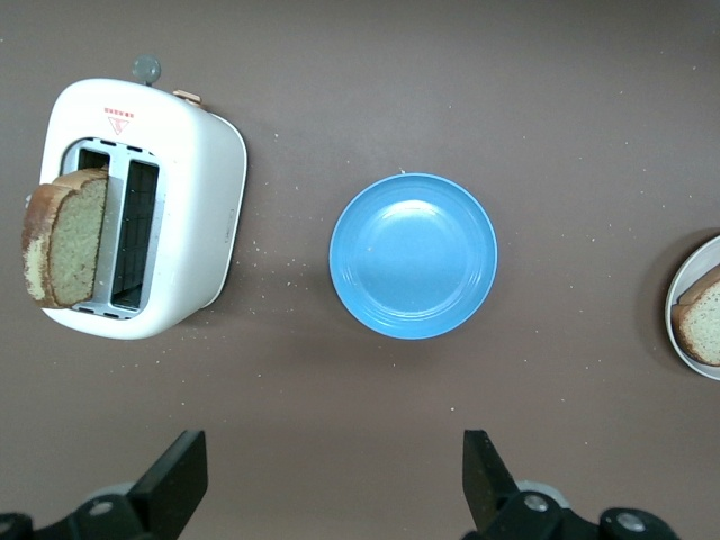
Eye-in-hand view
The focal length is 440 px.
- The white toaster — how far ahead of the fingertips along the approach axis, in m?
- 0.246 metres
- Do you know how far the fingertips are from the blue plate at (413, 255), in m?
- 0.384 metres
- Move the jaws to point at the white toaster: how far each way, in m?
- left 0.139 metres, then up 0.086 metres
